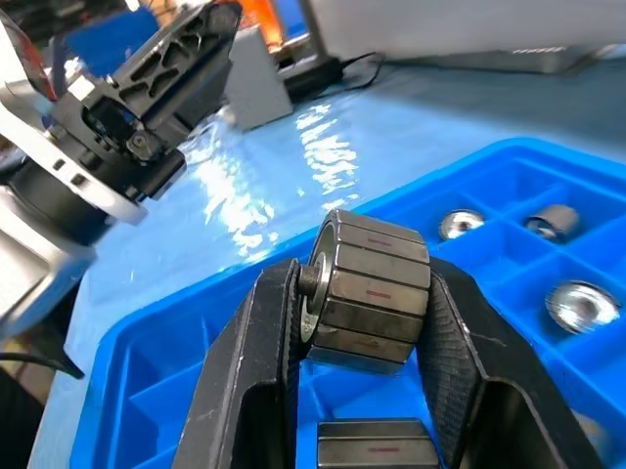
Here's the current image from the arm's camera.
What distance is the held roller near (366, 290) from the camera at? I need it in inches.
3 inches
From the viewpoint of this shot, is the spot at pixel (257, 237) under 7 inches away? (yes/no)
no
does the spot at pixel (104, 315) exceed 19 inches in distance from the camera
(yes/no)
no
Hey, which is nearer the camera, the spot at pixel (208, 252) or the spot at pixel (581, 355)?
the spot at pixel (581, 355)
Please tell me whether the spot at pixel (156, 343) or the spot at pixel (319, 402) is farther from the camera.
the spot at pixel (156, 343)
